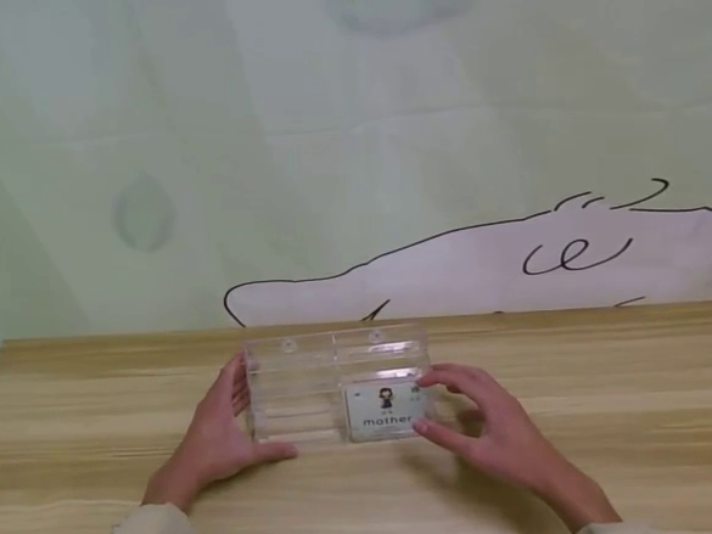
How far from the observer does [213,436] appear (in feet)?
1.964

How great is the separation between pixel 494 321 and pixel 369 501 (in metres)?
0.301

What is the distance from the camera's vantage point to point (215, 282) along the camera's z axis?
0.687 meters

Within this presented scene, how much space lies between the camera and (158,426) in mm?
655

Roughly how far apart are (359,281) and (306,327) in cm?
11.4

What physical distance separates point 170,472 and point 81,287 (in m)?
0.265

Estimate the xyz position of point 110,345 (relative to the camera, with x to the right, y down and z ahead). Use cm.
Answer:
(-31.4, 11.3, 72.7)

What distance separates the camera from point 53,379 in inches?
26.92

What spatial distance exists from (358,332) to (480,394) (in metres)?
0.145

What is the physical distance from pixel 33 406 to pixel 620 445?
25.62 inches

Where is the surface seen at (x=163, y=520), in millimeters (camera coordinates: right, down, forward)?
(-167, 246, 499)

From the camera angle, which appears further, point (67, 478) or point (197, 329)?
point (197, 329)

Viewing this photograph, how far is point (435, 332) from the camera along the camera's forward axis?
31.10 inches

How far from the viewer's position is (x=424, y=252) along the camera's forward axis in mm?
694

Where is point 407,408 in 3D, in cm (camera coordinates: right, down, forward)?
(5.3, 16.9, 66.1)

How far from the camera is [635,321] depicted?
0.794 m

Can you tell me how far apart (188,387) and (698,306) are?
62.9 centimetres

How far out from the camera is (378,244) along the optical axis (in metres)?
0.664

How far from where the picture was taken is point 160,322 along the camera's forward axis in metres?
0.735
